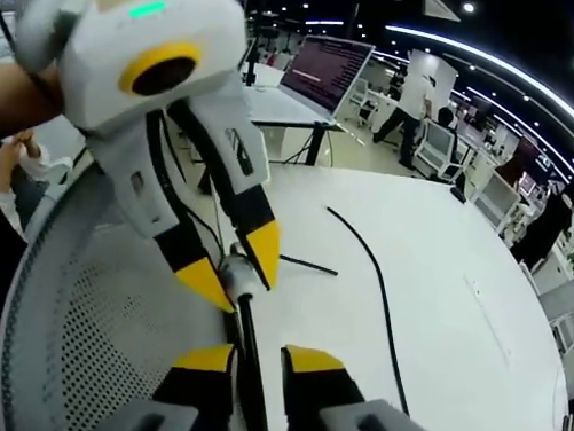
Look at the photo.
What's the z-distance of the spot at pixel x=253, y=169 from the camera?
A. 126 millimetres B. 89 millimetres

A.

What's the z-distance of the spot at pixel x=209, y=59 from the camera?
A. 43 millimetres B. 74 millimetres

B.

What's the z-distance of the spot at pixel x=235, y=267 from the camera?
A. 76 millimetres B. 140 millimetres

B.

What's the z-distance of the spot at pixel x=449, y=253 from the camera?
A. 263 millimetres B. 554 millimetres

B.

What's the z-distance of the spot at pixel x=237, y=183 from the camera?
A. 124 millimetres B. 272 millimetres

A.

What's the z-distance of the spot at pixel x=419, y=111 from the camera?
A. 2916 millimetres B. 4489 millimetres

A.

